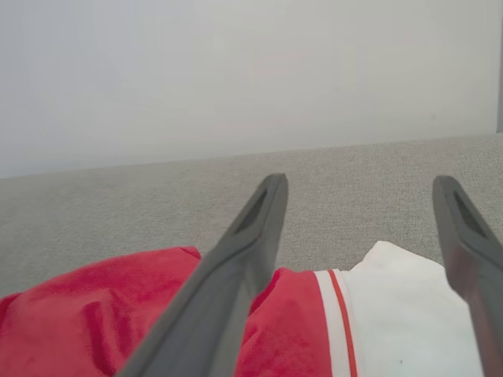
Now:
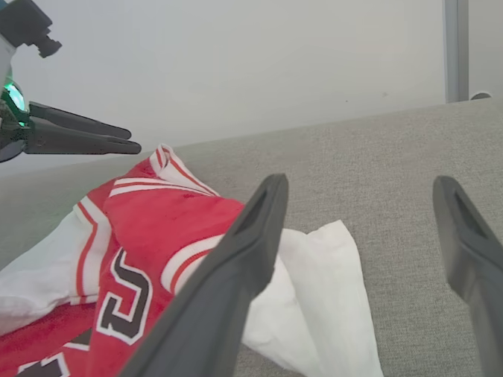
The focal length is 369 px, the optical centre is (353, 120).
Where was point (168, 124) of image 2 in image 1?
[219, 131]
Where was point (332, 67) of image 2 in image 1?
[382, 87]
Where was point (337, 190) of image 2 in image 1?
[386, 219]
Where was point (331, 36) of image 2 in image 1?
[383, 56]
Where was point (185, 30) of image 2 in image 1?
[243, 44]
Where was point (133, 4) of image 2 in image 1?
[197, 16]
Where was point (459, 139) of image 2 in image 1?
out of view
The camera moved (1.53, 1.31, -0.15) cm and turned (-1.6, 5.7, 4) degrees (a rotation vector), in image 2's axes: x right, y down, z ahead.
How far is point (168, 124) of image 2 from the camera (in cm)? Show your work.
Same point in image 1: (219, 131)
Lens distortion: small
Without the rotation = (219, 131) rotated by (1.6, -5.7, -4) degrees = (177, 132)
Disparity in x = 177 − 168 = 9 px, too small to triangulate
Depth ≈ 57.0 cm
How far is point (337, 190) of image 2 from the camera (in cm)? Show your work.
Same point in image 1: (386, 219)
Lens distortion: small
Without the rotation = (386, 219) rotated by (1.6, -5.7, -4) degrees = (356, 206)
Disparity in x = 356 − 337 = 19 px
Pixels from centre = 356 − 353 = 3 px
Depth = (focal length × move right − pixels from centre × move ahead) ÷ disparity = (369 × 1.53 − 3 × (-0.15)) ÷ 19 = (564.57 − (-0.45)) ÷ 19 = 565.02 ÷ 19 = 29.7 cm
